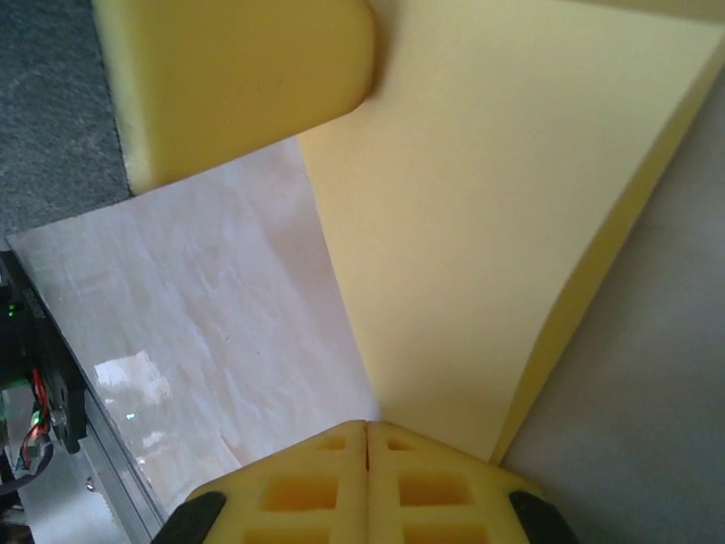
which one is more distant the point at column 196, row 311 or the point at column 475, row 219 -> point at column 196, row 311
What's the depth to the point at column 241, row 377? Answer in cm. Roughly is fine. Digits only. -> 13
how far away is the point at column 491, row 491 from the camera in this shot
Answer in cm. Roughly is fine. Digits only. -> 6
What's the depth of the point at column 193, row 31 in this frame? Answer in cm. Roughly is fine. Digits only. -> 5
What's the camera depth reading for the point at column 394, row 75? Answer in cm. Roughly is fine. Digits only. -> 7
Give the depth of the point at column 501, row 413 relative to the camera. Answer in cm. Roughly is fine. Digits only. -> 7
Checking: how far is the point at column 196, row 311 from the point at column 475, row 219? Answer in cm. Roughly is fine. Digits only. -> 11
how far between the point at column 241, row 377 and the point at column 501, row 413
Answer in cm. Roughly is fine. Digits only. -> 9
